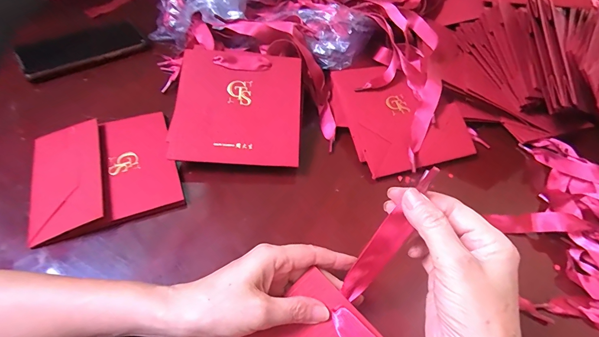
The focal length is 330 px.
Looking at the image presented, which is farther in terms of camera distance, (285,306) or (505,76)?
(505,76)

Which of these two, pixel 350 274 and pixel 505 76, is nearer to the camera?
pixel 350 274

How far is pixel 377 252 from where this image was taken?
247mm

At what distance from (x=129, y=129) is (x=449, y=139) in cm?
38.7

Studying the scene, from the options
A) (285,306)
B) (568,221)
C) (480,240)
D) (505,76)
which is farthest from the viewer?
(505,76)

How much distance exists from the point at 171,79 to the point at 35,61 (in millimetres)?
268

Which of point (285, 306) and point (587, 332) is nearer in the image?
point (285, 306)

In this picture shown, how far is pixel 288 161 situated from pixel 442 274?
21.3 cm

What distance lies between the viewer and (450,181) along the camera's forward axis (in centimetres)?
49.9

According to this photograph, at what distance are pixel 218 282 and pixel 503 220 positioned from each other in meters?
0.298

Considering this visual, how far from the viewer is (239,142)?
369 millimetres

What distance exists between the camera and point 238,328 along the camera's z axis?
0.225m

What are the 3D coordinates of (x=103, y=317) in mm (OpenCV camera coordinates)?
(-134, 102, 227)

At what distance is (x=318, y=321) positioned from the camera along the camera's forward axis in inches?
9.97

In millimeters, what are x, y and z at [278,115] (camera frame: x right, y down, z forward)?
(-25, -62, 385)

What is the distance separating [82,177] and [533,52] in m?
0.554

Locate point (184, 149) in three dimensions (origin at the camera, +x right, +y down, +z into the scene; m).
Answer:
(-0.126, -0.021, 0.364)

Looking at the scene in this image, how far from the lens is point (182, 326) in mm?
224

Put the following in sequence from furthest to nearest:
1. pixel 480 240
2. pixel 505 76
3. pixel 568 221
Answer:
pixel 505 76, pixel 568 221, pixel 480 240

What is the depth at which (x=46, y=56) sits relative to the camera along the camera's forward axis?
52.2 cm

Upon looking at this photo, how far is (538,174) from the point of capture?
43.5 cm

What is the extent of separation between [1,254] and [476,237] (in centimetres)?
39.1

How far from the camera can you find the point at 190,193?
1.201 feet
